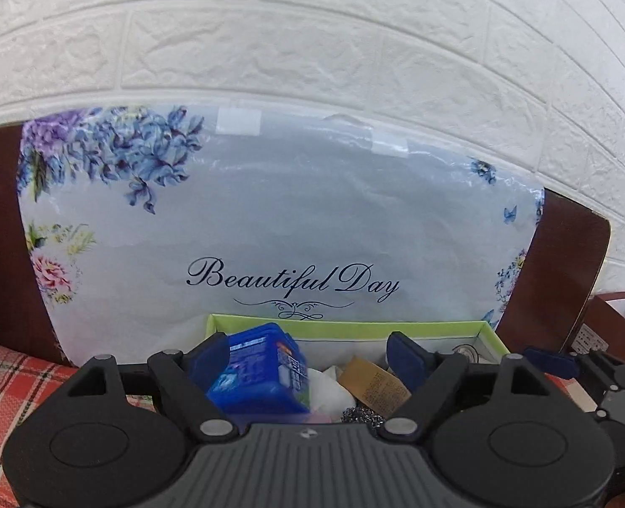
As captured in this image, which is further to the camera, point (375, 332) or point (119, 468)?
point (375, 332)

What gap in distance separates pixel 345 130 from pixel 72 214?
21.5 cm

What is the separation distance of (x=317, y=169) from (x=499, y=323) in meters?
0.28

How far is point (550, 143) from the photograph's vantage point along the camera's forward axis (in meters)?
0.25

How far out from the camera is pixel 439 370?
0.09 metres

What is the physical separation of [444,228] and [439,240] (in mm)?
11

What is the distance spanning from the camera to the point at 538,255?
280 mm

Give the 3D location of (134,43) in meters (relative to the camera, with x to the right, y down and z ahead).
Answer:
(-0.132, -0.159, 0.165)

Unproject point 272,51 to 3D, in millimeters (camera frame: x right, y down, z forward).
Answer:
(-28, -146, 189)

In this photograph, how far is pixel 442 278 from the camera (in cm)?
26.6

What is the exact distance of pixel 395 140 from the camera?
0.699ft

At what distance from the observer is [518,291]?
296 millimetres

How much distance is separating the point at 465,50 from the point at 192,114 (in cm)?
22.7

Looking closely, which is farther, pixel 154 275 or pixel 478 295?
pixel 478 295

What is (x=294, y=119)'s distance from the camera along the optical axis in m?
0.20

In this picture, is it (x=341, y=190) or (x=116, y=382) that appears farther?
(x=341, y=190)

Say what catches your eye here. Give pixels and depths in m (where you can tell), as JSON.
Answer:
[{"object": "green box", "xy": [354, 326], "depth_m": 0.266}, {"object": "blue pack", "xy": [261, 375]}]

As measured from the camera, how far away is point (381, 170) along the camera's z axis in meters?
0.22
